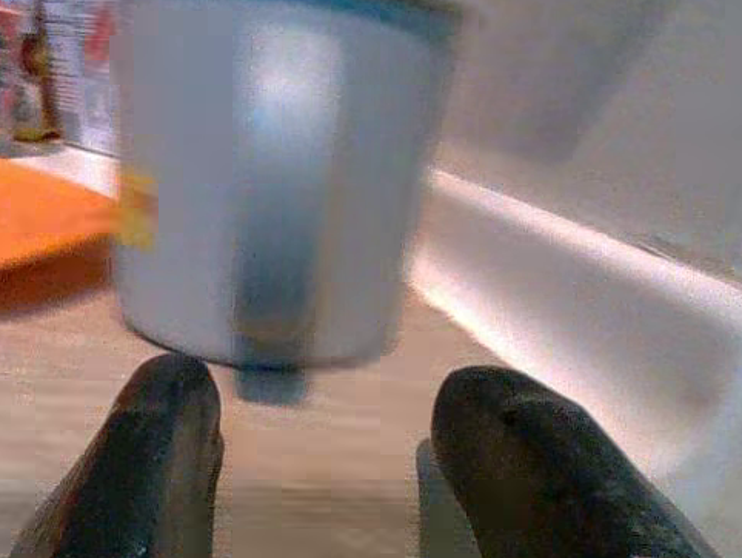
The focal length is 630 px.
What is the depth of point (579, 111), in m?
0.17
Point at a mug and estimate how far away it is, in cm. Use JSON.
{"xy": [279, 105], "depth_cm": 11.1}
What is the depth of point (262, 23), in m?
0.11
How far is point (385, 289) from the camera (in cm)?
14.6
